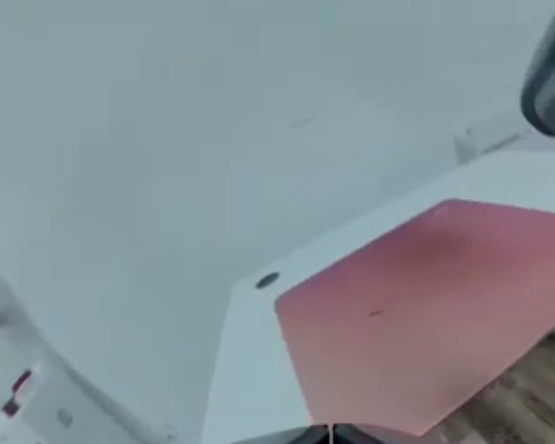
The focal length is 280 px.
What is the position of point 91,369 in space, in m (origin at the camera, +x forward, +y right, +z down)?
(0.852, -0.688, 0.485)

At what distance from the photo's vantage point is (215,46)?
0.85 m

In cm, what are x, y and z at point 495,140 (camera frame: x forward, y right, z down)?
(93.8, 82.9, -36.7)

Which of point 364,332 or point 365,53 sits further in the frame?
point 365,53

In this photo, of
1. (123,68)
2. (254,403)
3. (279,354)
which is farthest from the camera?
(123,68)

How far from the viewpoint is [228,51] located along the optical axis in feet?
2.81

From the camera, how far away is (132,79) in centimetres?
82.8

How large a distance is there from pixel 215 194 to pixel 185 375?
24.53 inches

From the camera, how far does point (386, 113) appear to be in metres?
0.91

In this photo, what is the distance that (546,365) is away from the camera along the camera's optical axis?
665 mm

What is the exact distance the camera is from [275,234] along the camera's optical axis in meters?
0.90

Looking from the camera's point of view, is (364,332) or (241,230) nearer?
(364,332)

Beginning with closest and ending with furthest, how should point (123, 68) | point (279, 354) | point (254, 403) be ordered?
point (254, 403) → point (279, 354) → point (123, 68)

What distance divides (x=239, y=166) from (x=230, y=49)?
366mm

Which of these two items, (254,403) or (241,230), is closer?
(254,403)

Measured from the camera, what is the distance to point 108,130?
828 mm

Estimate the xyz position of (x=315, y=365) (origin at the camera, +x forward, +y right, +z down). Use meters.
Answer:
(0.305, 0.042, 0.170)

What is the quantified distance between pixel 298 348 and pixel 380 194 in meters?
0.70

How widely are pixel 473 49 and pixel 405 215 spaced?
86.8 cm

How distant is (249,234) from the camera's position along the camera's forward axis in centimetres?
89.0

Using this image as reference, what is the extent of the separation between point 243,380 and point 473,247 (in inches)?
15.23

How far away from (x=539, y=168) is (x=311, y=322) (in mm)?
638

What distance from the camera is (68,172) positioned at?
0.82 meters
